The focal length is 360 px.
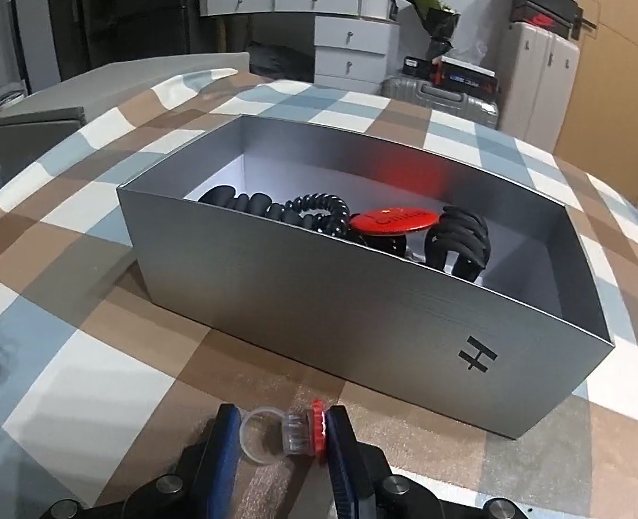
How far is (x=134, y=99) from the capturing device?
37.8cm

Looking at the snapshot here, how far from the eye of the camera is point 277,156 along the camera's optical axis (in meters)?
0.197

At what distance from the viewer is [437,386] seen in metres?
0.118

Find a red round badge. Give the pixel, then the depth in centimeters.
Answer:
(396,221), 15.7 centimeters

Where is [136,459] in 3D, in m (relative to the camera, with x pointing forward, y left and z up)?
(0.101, 0.065, -0.070)

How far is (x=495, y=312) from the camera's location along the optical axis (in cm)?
9.1

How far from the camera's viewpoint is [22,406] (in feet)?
0.349

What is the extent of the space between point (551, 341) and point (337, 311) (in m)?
0.070

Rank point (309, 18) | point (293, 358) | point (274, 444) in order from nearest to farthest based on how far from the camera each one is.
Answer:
point (274, 444) < point (293, 358) < point (309, 18)

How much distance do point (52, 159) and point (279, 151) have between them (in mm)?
268

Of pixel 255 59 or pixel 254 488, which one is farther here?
pixel 255 59

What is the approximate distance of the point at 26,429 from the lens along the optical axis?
9.9 centimetres

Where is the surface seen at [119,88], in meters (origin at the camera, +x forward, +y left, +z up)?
(0.380, 0.251, 0.240)

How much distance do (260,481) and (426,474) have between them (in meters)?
0.060

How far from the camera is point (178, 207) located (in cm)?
11.4

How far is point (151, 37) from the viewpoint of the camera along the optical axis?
159.3 centimetres

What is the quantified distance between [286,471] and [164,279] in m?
0.093

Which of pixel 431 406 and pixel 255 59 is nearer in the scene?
pixel 431 406
